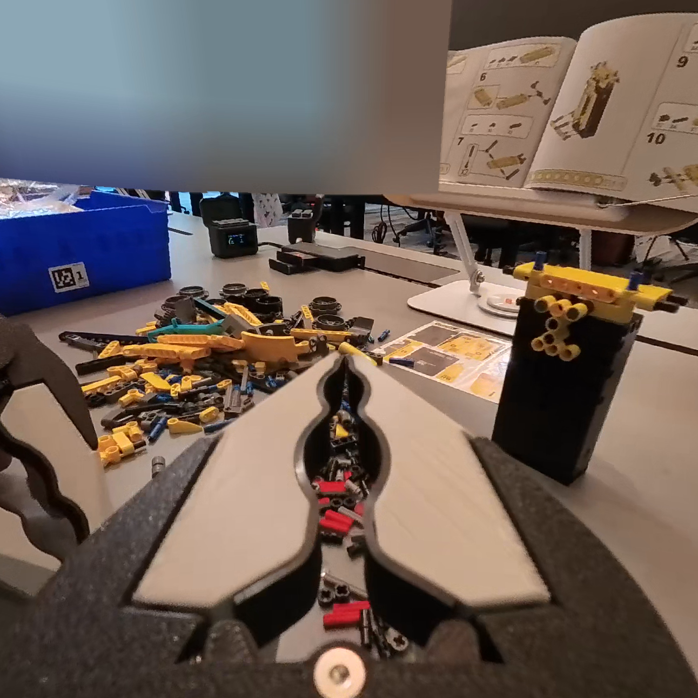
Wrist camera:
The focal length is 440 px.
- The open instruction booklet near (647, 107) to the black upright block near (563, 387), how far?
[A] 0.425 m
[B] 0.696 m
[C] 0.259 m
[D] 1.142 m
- C
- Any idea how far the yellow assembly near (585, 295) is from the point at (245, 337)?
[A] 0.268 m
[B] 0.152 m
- A
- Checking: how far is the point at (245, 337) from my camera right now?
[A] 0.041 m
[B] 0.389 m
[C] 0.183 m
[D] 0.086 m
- B
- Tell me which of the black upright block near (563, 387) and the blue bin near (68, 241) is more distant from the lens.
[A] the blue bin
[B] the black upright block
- A
